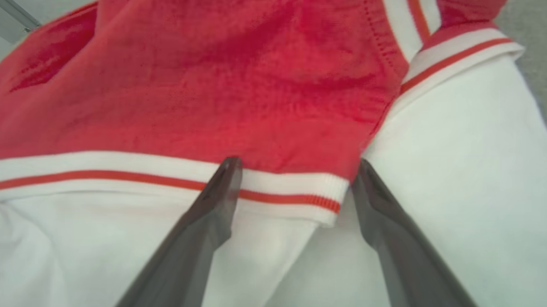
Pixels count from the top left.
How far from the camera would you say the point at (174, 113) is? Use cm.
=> About 11.3 centimeters
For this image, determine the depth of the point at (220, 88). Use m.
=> About 0.111 meters
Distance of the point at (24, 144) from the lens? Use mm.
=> About 118 millimeters
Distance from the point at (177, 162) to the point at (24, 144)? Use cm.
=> About 6.9 centimeters
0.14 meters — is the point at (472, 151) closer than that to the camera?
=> Yes
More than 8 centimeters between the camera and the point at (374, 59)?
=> Yes
